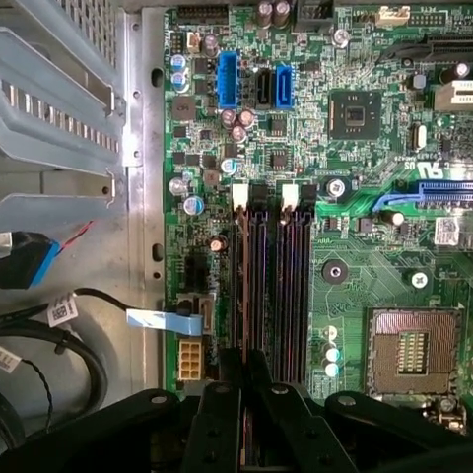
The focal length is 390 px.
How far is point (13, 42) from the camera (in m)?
0.090
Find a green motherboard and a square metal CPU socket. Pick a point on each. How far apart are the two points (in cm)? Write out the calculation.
Green motherboard: pixel (376, 118), depth ≈ 17.7 cm
Square metal CPU socket: pixel (412, 350), depth ≈ 18.7 cm
Difference across the image ≈ 11.1 cm
Depth difference = 18.7 - 17.7 = 1.0 cm
Distance = sqrt(difference across the image^2 + depth difference^2) = sqrt(11.1^2 + 1.0^2) = 11.1 cm
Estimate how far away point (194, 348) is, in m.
0.180
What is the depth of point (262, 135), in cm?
18.0
